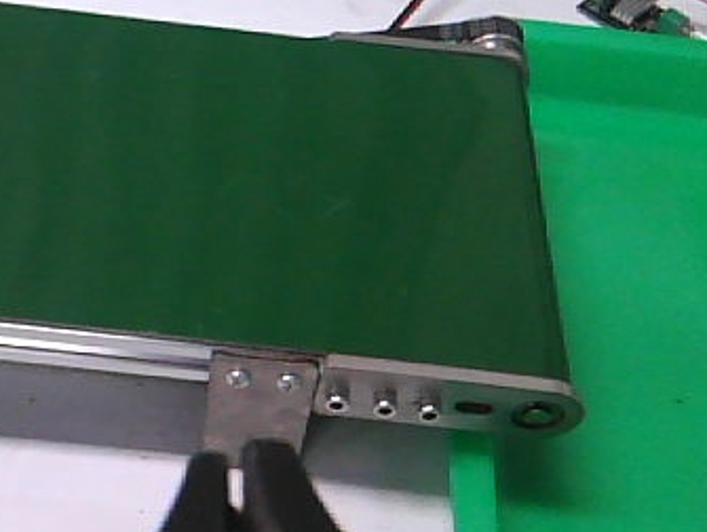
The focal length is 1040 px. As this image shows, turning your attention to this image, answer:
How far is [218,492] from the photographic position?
10.0 cm

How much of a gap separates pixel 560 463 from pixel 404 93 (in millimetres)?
144

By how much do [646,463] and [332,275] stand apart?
0.139 metres

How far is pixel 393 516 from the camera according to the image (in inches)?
14.22

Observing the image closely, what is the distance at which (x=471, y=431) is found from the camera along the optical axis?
0.332m

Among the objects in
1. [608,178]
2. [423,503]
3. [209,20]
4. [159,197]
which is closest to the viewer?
[159,197]

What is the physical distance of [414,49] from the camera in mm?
407

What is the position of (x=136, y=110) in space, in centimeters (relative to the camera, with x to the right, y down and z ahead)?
(-7.7, -5.5, 36.2)

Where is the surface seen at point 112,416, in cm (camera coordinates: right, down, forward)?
(-8.1, 5.1, 34.3)

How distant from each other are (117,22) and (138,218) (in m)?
0.097

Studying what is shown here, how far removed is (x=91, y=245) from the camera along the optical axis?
0.323 metres

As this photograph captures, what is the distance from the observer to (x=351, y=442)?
37.5 cm

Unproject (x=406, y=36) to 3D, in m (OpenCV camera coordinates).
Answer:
(0.021, -0.092, 0.423)

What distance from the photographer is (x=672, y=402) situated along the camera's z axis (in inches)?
15.96

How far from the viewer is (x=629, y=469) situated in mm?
384

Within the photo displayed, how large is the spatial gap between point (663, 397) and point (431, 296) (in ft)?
0.399

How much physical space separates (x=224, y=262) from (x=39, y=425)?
0.292 feet

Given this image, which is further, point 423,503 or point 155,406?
point 423,503

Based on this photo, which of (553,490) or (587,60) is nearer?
(553,490)

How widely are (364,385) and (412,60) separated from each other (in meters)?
0.145

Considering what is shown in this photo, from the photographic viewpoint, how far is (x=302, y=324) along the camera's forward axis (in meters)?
0.320

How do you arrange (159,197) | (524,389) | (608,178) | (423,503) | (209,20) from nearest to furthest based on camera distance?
(524,389)
(159,197)
(423,503)
(608,178)
(209,20)

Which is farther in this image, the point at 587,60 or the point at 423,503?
the point at 587,60
